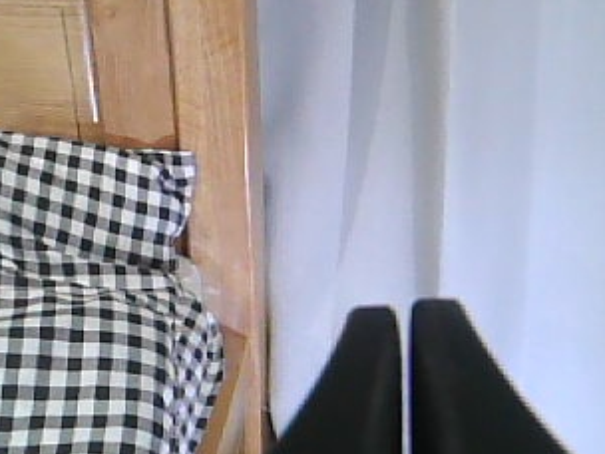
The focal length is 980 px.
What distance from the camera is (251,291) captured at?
0.941 metres

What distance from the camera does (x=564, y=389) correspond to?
1028mm

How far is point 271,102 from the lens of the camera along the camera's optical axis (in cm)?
94.2

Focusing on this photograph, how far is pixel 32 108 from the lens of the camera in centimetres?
86.5

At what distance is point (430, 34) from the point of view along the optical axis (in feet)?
2.784

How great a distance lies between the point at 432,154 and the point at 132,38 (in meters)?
0.285

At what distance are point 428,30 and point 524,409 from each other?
786 mm

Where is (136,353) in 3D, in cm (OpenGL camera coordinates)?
(-11.7, -8.9, -73.4)

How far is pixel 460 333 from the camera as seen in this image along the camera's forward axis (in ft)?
0.349

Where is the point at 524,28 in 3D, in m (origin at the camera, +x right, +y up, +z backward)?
(0.201, 0.179, -0.870)

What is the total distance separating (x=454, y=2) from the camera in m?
0.818

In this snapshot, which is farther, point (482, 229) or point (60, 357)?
point (482, 229)

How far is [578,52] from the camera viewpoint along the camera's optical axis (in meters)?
0.878

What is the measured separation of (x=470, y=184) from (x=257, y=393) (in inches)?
11.82

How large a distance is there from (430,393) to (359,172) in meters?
0.880

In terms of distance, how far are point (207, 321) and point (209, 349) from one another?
0.94 inches

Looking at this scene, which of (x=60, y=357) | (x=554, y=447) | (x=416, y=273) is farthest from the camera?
(x=416, y=273)

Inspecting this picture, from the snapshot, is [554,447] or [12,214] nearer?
[554,447]

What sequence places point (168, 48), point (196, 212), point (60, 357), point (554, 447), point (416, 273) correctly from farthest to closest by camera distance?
point (416, 273) > point (196, 212) > point (168, 48) > point (60, 357) > point (554, 447)

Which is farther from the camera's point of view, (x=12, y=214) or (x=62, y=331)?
(x=12, y=214)

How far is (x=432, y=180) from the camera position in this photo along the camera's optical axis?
90.9 centimetres

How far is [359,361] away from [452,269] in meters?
0.852

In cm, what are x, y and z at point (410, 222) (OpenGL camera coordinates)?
(10.5, 0.4, -96.0)
